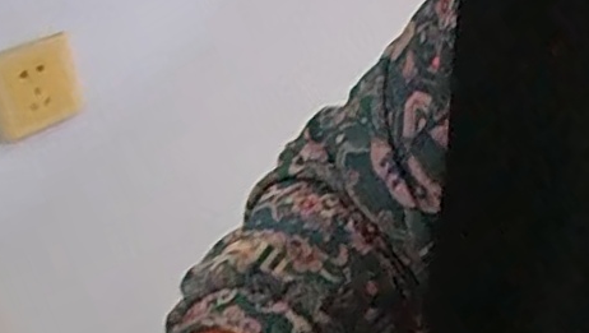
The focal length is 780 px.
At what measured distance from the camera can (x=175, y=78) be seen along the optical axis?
0.809 m

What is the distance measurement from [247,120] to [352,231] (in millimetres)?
583

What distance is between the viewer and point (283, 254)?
330 mm

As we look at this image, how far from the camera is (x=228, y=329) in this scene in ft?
0.998

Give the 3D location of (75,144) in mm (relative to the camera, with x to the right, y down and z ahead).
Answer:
(-227, -22, 809)

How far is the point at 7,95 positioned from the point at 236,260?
459 mm

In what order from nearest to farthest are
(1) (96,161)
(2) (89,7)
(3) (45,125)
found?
(2) (89,7) → (3) (45,125) → (1) (96,161)

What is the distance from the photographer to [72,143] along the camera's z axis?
80.4cm

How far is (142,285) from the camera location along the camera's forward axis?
3.106 feet

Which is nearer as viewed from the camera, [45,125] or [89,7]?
[89,7]

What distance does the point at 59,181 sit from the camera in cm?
83.0

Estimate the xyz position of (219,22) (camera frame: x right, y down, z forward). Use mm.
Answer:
(-75, -144, 781)

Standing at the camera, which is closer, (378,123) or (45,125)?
(378,123)

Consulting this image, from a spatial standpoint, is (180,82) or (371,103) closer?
(371,103)

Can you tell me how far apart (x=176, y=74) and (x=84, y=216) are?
0.201m

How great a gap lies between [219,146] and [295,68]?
0.127 metres

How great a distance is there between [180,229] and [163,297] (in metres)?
0.089

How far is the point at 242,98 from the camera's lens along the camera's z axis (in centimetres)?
89.3

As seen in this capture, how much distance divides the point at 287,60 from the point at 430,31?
1.942 ft

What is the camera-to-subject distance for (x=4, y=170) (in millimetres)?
771

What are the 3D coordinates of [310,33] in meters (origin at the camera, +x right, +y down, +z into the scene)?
(0.018, -0.152, 0.898)

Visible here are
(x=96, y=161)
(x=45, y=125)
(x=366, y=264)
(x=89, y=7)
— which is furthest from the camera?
(x=96, y=161)

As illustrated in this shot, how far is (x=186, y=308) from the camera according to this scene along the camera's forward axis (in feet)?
1.116
